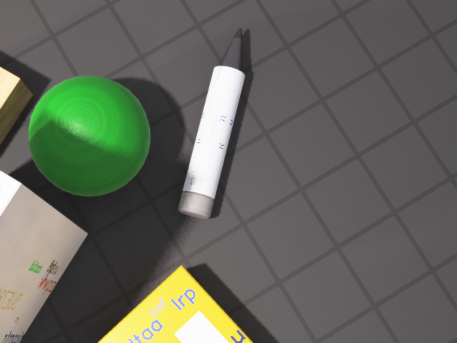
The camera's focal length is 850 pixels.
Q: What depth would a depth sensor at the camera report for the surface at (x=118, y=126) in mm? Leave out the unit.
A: 444
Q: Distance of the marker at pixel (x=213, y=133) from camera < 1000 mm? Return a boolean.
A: True
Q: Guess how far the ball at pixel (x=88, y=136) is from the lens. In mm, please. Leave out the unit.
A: 438
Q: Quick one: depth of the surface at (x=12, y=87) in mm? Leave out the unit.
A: 477
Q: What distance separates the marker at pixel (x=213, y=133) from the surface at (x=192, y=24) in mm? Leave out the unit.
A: 76
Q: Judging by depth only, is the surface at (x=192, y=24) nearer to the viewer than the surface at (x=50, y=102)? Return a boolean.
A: False
